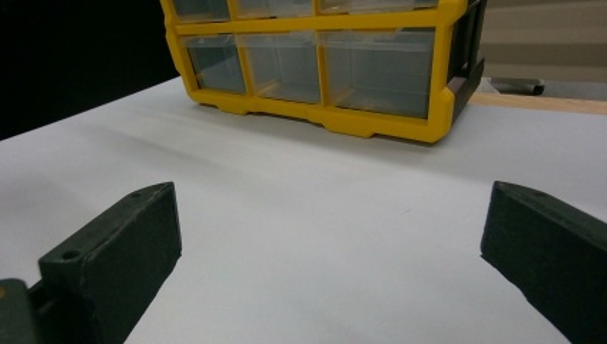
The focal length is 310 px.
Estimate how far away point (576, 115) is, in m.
0.31
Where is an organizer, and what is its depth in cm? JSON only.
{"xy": [365, 68], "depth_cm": 30.5}
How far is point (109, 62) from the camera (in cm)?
99.0
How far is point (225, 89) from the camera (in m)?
0.45
